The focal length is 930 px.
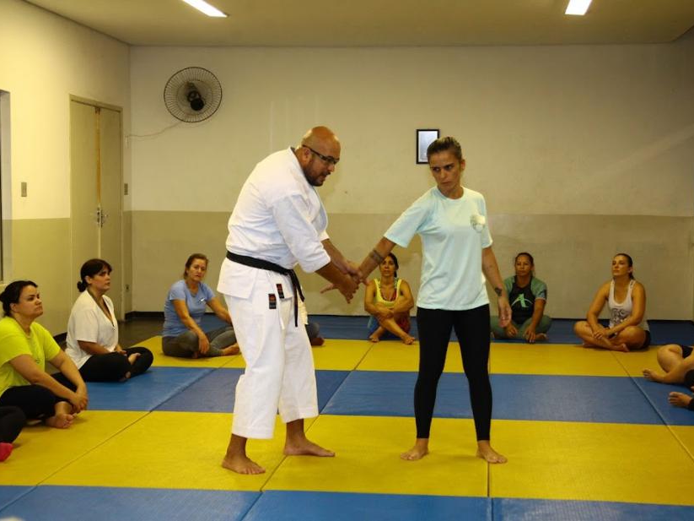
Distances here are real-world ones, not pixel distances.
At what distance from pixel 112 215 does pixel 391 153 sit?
317cm

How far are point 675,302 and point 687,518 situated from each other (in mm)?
6789

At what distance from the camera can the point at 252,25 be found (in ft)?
30.5

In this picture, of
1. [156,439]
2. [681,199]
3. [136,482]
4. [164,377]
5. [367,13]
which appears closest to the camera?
[136,482]

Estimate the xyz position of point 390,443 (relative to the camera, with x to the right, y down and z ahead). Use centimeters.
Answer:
(24, 99, 502)

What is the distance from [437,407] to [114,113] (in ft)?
19.5

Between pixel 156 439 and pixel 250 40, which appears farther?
pixel 250 40

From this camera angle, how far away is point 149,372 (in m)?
7.08

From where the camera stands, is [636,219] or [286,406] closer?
[286,406]

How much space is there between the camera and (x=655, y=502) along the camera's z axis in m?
4.06

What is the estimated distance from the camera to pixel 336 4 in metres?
8.24

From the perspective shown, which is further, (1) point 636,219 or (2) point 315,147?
(1) point 636,219

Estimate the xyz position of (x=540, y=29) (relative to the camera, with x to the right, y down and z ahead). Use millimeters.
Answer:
(1948, -2321, 9310)

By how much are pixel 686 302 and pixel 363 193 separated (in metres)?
3.80

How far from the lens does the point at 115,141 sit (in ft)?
33.7

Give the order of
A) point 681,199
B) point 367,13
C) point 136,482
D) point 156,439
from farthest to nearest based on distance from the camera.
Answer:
1. point 681,199
2. point 367,13
3. point 156,439
4. point 136,482

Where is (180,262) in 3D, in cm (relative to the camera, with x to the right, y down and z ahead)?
(-192, 2, 1075)

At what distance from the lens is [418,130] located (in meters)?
10.4

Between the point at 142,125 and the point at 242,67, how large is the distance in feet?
4.33

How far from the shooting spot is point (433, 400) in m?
4.67

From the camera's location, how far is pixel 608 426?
5429mm

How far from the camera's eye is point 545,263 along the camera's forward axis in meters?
10.4

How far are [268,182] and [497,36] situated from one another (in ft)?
19.9
